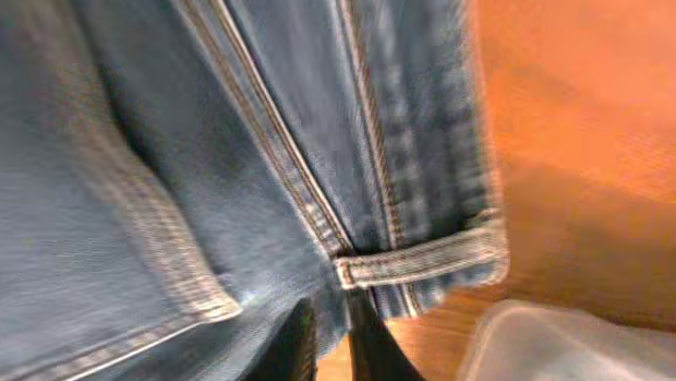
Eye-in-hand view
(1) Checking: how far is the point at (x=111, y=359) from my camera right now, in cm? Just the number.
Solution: 16.2
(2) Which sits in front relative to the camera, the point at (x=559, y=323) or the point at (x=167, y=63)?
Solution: point at (x=167, y=63)
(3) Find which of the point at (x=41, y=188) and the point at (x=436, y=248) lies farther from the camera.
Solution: point at (x=436, y=248)
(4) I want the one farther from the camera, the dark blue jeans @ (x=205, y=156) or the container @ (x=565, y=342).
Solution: container
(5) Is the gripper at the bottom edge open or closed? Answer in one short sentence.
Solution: The gripper looks slightly open, with a narrow gap between its dark fingertips.
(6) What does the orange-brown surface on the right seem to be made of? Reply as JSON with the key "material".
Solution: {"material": "wood"}
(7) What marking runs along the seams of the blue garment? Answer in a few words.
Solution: Lines of tan stitching
